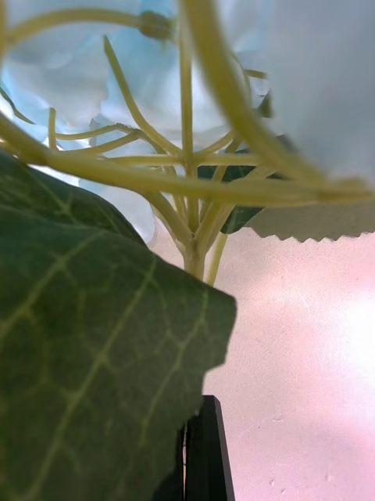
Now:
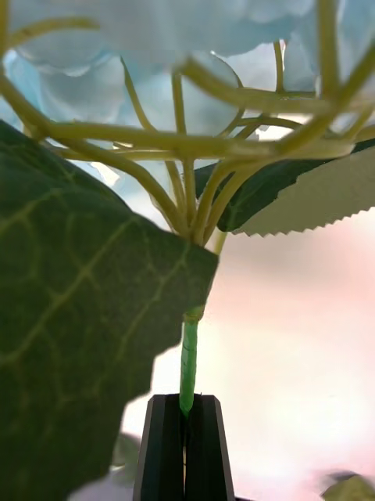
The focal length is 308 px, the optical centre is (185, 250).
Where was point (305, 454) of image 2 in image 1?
out of view
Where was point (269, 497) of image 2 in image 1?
out of view
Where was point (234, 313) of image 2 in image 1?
out of view
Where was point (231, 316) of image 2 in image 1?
out of view
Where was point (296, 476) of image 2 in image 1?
out of view
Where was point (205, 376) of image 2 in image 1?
out of view
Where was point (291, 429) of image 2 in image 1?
out of view
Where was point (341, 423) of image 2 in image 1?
out of view
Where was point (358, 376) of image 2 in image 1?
out of view
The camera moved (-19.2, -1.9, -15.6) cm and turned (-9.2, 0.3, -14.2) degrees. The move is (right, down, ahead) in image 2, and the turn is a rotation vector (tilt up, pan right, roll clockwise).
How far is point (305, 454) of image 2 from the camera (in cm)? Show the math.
Match in image 1: out of view, so can't triangulate
Depth by eye ≈ 35.6 cm
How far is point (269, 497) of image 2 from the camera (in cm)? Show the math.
Match in image 1: out of view, so can't triangulate
Depth by eye ≈ 38.4 cm
